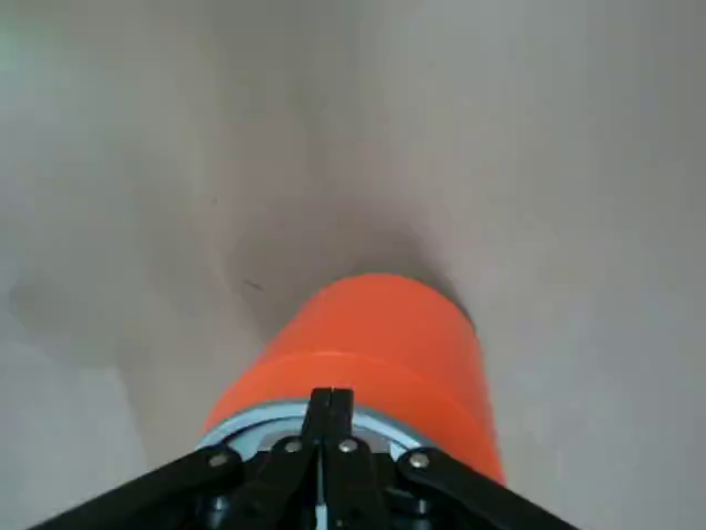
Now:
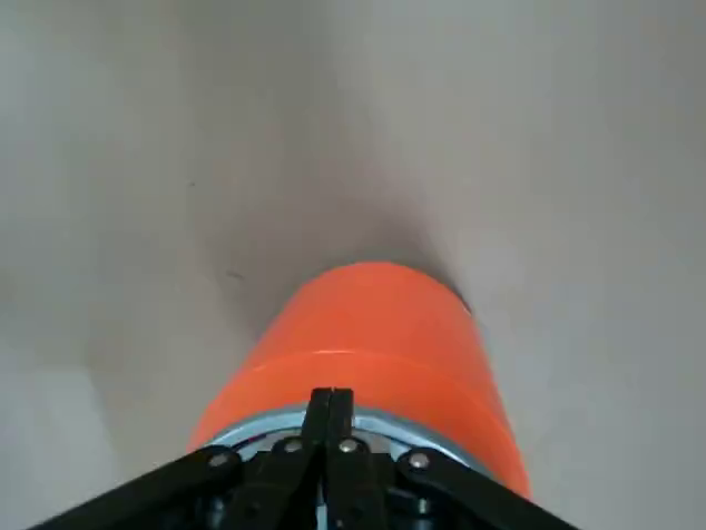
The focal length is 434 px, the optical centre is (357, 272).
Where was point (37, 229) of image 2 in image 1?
[79, 244]
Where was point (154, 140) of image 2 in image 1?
[182, 165]
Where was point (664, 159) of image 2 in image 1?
[661, 180]
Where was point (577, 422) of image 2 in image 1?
[580, 434]
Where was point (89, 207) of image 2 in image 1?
[125, 225]
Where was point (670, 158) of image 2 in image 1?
[667, 179]
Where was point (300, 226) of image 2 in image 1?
[313, 243]
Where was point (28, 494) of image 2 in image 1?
[67, 486]
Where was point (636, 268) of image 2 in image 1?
[636, 285]
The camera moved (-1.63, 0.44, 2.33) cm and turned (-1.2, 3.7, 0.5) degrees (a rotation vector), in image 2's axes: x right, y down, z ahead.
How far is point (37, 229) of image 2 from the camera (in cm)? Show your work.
Same point in image 1: (79, 244)
Lens distortion: small
Without the rotation = (79, 244) rotated by (1.2, -3.7, -0.5) degrees = (37, 236)
Disparity in y = 236 - 229 = 7 px, too small to triangulate
Depth ~ 38.1 cm
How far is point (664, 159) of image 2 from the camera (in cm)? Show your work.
Same point in image 1: (661, 180)
Lens distortion: small
Without the rotation = (661, 180) rotated by (1.2, -3.7, -0.5) degrees = (621, 172)
Disparity in x = 621 - 664 = -43 px
Pixels from centre = 621 - 357 = 264 px
Depth = (focal length * move right - pixels from centre * move ahead) / disparity = (434 * (-1.63) - 264 * 2.33) / (-43) = (-707.42 - 615.12) / (-43) = -1322.54 / (-43) = 30.8 cm
